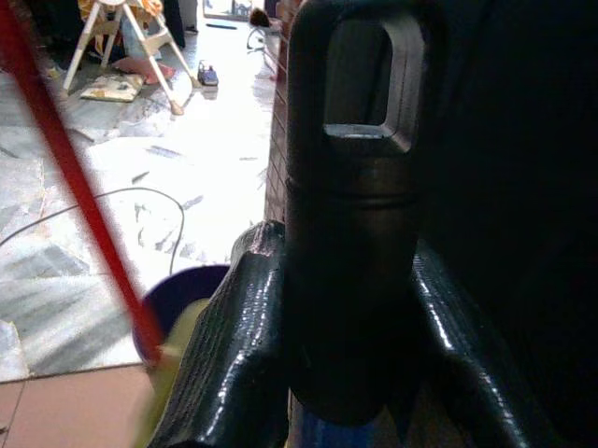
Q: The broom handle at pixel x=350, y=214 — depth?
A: It's 6 cm away.
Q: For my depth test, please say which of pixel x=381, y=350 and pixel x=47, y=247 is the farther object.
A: Looks like pixel x=47, y=247.
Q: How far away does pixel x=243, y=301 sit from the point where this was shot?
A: I'd say 6 cm.
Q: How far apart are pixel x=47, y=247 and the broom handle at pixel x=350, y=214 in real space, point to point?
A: The distance is about 140 cm.
